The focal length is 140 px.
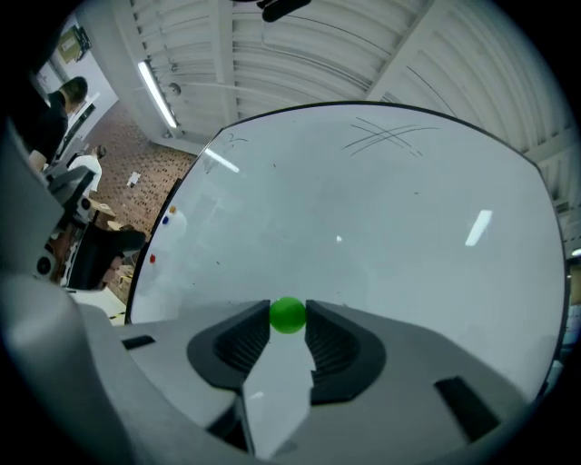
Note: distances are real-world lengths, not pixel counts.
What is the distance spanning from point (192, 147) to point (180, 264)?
313.3cm

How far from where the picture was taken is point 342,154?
0.209 m

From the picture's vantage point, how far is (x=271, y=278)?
171 mm

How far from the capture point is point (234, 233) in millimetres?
221

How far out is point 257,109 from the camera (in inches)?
55.80

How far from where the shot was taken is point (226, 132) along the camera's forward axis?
450 mm

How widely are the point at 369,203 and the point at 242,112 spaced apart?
2.229 metres

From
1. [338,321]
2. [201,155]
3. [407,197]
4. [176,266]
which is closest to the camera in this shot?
[338,321]

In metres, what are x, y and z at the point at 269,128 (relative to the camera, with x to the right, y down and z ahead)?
(-0.060, -0.286, 0.331)

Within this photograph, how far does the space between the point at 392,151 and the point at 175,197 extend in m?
0.611

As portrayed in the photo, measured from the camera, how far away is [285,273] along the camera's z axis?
16.8cm

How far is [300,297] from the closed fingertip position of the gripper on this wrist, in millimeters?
55

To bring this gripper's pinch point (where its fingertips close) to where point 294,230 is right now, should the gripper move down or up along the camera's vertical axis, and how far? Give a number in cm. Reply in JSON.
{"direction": "up", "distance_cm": 5.4}

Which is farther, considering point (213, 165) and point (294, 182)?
point (213, 165)

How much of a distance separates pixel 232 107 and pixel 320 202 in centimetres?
215.5

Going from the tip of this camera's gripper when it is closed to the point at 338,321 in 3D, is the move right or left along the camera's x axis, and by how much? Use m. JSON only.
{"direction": "right", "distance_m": 0.034}

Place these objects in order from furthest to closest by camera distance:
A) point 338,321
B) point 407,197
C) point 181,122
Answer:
point 181,122, point 407,197, point 338,321

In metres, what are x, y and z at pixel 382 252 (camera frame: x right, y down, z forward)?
(0.105, 0.025, 0.139)

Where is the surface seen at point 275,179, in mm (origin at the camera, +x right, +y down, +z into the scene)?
(-27, -92, 237)

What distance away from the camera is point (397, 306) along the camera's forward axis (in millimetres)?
113

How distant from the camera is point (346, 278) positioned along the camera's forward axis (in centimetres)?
14.3

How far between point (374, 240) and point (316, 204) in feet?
0.293

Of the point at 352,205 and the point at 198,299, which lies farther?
the point at 198,299

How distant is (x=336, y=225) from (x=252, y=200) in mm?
149

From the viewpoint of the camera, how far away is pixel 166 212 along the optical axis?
383 mm

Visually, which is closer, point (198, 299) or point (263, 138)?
point (198, 299)

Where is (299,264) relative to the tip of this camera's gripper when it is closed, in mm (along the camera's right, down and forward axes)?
(18, -11, 60)
